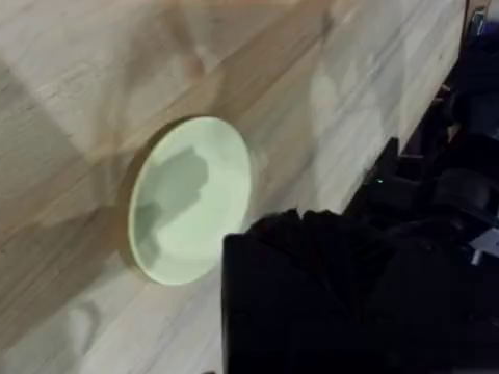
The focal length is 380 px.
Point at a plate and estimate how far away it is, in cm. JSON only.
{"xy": [191, 197], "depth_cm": 25.6}
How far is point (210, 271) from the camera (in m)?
0.300
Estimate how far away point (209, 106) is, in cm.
25.2
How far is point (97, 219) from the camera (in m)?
0.205
